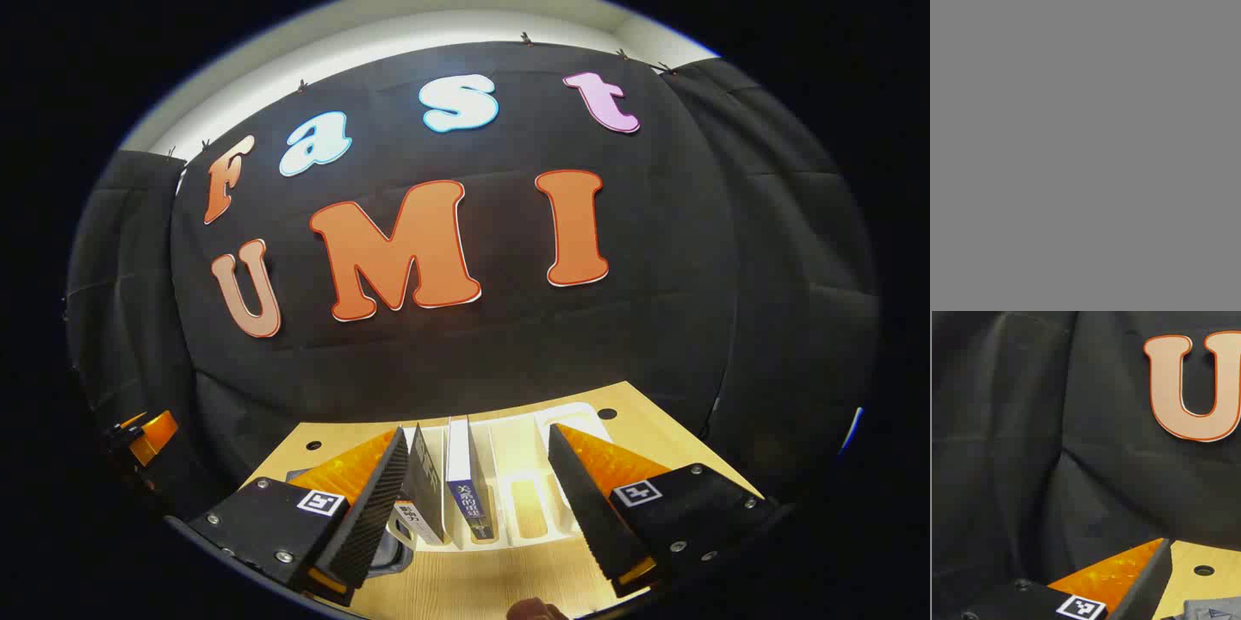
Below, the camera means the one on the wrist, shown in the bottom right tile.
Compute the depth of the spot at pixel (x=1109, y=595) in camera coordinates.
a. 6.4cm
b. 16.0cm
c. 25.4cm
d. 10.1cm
d.

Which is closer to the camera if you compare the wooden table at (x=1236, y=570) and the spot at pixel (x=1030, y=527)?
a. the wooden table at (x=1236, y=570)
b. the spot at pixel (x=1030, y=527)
a.

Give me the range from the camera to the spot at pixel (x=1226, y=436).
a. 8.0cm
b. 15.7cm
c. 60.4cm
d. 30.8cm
c.

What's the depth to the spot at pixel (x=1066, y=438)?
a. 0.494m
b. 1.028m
b.

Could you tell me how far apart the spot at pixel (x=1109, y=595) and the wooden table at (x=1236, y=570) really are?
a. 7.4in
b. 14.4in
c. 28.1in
c.

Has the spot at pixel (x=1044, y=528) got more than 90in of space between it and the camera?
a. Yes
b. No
b.

